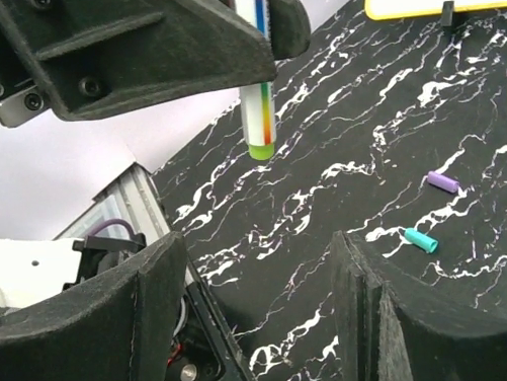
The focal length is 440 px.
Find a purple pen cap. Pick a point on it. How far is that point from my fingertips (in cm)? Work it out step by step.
Where the fingertips would meet: pixel (257, 240), depth ≈ 14.9 cm
Purple pen cap: pixel (437, 179), depth ≈ 44.4 cm
Forward = object depth - fingertip depth = 44.4 - 14.9 = 29.5 cm
Right of the fingertips ≈ 16.6 cm
Down from the fingertips ≈ -2.7 cm
Total distance = √(forward² + right² + down²) = √(29.5² + 16.6² + (-2.7)²) = 34.0 cm
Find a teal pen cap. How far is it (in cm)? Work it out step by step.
Location: (416, 238)
Edges: (405, 232), (436, 248)
Size in pixels = √((436 - 405)² + (248 - 232)²) = 35 px
Actual size ≈ 3.2 cm
Distance from the camera = focal length × actual size / size in pixels = 440 × 3.2 / 35 = 40.2 cm
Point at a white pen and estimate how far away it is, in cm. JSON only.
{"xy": [255, 13], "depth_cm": 11.3}
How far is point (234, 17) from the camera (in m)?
0.112
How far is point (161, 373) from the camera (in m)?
0.113
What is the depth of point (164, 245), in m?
0.125
